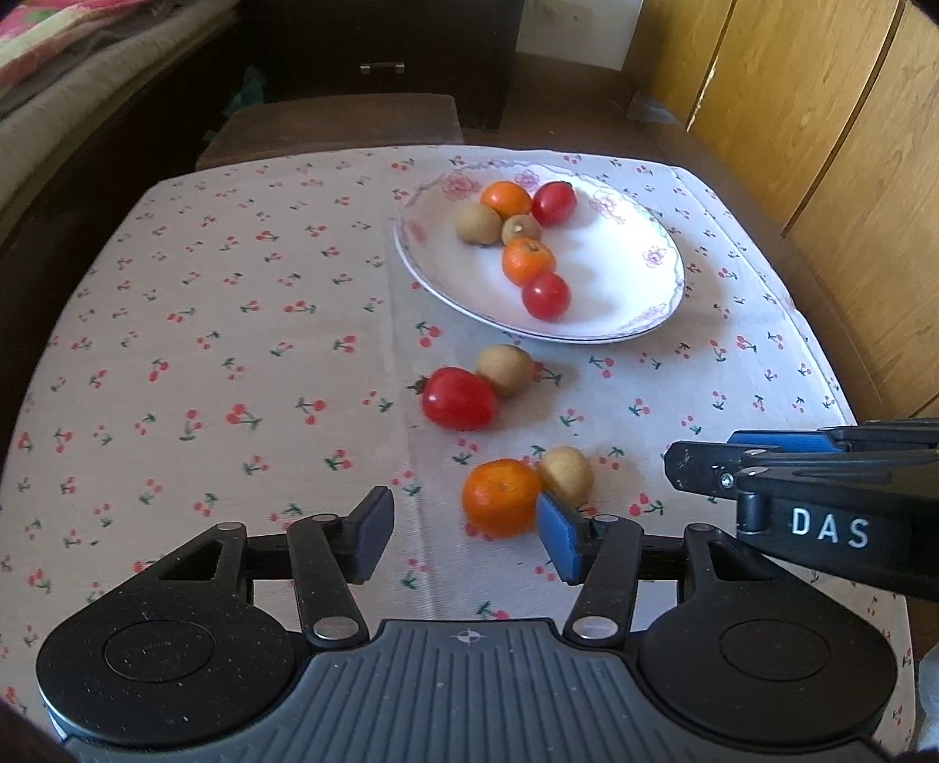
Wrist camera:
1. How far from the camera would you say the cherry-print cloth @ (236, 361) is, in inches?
Somewhere near 8.6 in.
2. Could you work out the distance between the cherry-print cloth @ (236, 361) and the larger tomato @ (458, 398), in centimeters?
I get 12.8 cm.
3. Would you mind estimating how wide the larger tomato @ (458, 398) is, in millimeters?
36 mm wide.
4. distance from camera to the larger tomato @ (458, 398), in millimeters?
It's about 198 mm away.
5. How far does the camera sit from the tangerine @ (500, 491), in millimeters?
Close to 172 mm.
